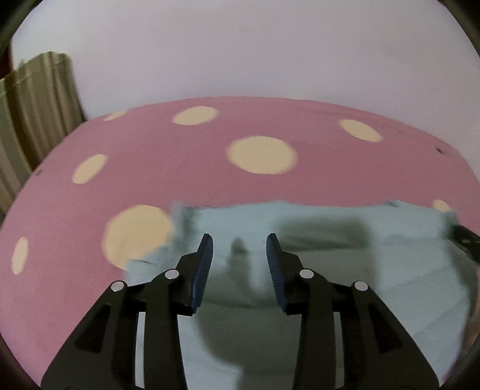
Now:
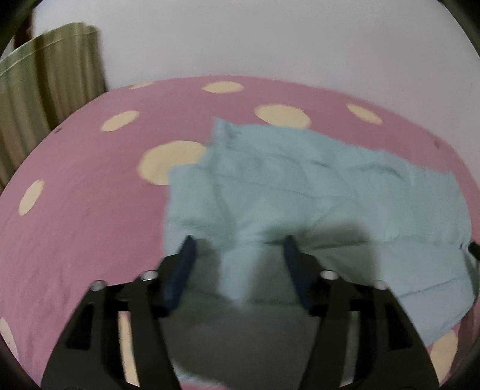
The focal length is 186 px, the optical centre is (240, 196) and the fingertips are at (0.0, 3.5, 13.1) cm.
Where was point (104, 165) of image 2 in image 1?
[75, 233]
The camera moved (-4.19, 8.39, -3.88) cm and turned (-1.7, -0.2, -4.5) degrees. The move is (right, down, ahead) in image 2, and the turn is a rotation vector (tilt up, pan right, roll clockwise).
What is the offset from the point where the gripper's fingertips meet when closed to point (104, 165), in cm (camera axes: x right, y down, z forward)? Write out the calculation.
Match in image 1: (75, 233)
Lens distortion: too large to triangulate
Depth by eye ≈ 24.4 cm
Right of the camera ≈ -22.5 cm
Down from the camera ≈ -5.2 cm
Offset = (right, down, depth) - fingertips = (-22.5, -5.2, 24.4) - (0.0, 3.5, 13.1) = (-22.5, -8.7, 11.3) cm
Between the fingers? no
